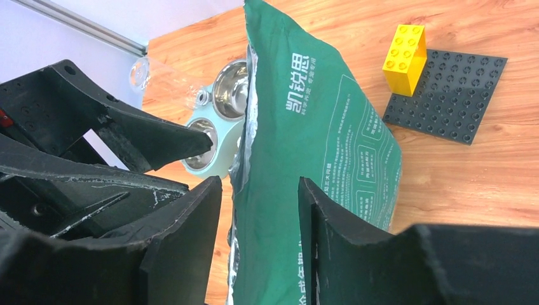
1. Along the approach axis, how far is the bag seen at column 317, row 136 ahead of the jaws? (Unit: cm) A rough figure will do. Number only.
5
2. From the wrist camera view, is the black studded baseplate on the gripper's left side?
Nope.
3. Would you need to slide right to line up with the yellow brick?
Yep.
4. Checking: how far is the yellow brick from my camera right now? (Unit: cm) A rough figure will do. Number only.
35
5. Left/right offset of the bag with respect to the end effector? (Unit: cm) A rough figure will do. Number only. Positive means right.
4
